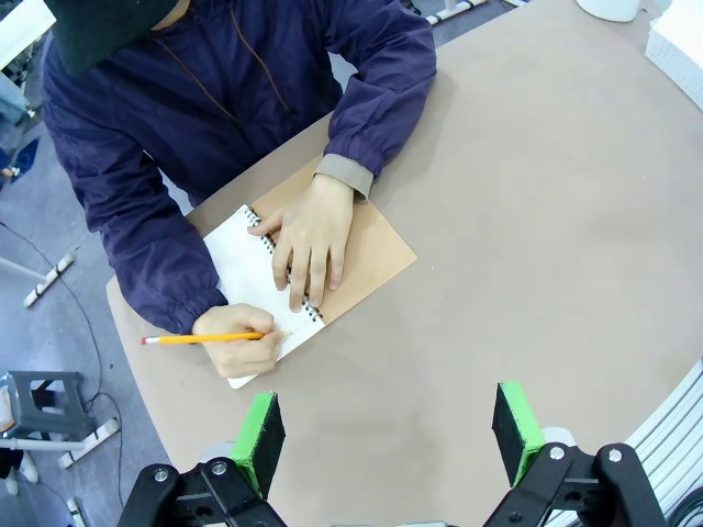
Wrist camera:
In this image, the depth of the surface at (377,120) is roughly forty-seven centimetres.
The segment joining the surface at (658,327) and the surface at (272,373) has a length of forty-eight centimetres.
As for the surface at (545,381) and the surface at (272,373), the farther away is the surface at (272,373).
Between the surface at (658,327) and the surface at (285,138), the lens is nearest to the surface at (658,327).
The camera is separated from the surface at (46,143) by two hundred twenty-eight centimetres.
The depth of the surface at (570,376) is thirty-nine centimetres.
